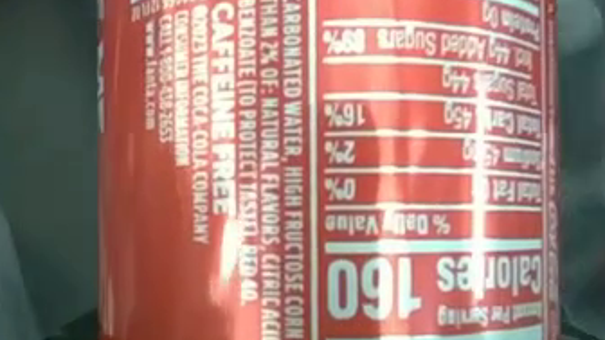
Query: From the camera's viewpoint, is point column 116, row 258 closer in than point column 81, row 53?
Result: Yes
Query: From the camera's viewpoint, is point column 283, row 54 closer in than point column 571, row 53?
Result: Yes
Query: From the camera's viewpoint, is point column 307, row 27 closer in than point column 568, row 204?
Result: Yes
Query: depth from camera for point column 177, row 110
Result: Approximately 7.1 cm
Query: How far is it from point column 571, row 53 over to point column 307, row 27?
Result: Approximately 41.1 cm
